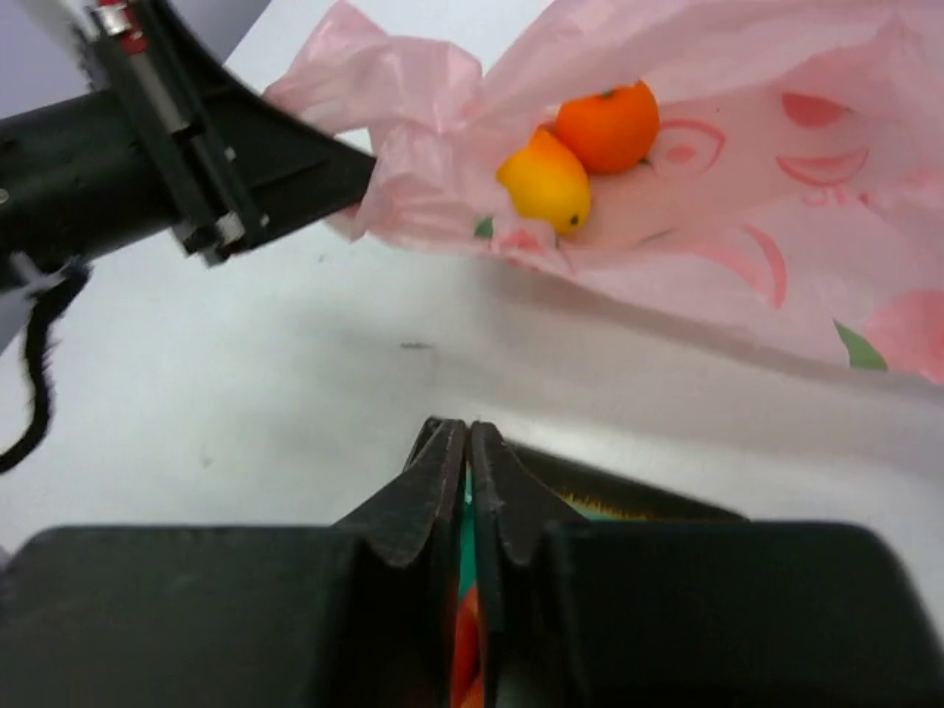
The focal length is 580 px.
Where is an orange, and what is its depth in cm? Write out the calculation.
Position in the image: (608, 129)
Edge pixels: (565, 144), (659, 118)
Size in the image = √((659 − 565)² + (144 − 118)²) = 98 px
True size ≈ 6.9 cm
Distance from the camera = focal length × true size ÷ size in the image = 580 × 6.9 ÷ 98 = 40.8 cm
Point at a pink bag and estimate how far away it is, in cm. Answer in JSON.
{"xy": [772, 136], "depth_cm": 42.0}
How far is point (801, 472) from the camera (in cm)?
33.5
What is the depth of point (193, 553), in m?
0.039
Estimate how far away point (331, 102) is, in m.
0.264
